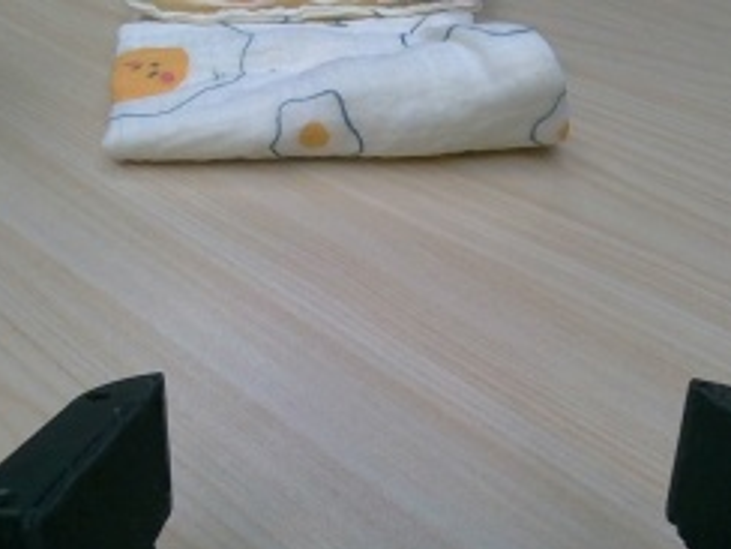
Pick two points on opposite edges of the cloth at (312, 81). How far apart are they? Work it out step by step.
Actual size ≈ 15.3 cm
Edges: (112, 81), (564, 81)
Size in pixels = 564 − 112 = 452 px
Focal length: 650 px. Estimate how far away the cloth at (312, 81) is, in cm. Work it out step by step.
Depth = focal length × actual size / size in pixels = 650 × 15.3 / 452 = 22.0 cm
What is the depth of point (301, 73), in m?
0.218
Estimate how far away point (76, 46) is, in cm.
26.8
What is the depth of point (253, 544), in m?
0.134
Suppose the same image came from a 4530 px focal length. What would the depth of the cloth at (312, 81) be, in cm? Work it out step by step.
Depth = focal length × actual size / size in pixels = 4530 × 15.3 / 452 = 153.3 cm
